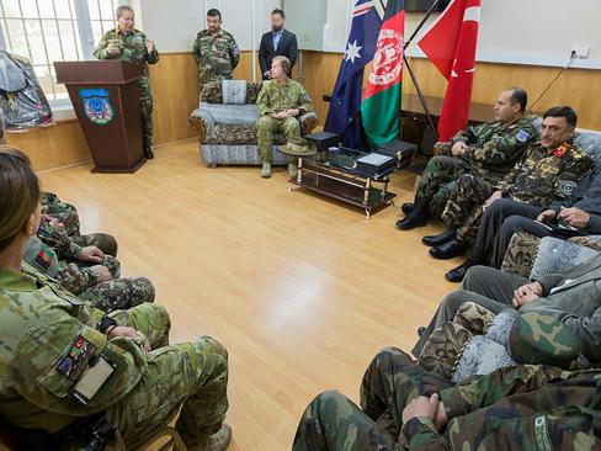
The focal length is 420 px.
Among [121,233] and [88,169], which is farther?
[88,169]

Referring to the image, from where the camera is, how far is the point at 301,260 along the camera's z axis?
2.81 m

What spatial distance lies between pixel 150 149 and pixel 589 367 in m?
4.47

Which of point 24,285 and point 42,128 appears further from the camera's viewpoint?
point 42,128

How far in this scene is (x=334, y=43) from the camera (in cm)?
553

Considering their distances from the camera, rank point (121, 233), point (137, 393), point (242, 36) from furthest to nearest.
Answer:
1. point (242, 36)
2. point (121, 233)
3. point (137, 393)

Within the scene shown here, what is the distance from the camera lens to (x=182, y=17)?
4.88 metres

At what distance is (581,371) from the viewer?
117cm

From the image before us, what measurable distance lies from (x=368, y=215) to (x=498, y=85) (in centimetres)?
202

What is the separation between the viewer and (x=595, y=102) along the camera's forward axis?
367cm

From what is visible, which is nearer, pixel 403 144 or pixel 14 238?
pixel 14 238

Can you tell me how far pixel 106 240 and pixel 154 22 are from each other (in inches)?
139

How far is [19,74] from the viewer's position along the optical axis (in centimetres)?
364

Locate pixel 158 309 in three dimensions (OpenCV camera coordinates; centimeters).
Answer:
(-53, 31, 154)

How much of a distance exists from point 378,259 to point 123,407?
2.07m

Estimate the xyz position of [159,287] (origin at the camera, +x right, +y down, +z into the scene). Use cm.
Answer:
(-84, 37, 246)

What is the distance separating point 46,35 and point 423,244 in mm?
4040

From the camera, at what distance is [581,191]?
249 cm

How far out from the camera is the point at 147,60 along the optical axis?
4.39 m

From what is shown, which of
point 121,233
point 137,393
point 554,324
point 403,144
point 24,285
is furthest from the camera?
point 403,144

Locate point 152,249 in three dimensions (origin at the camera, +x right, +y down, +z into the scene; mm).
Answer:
(-1027, 166, 2860)

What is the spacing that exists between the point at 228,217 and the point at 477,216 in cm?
186

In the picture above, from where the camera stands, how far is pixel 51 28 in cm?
404
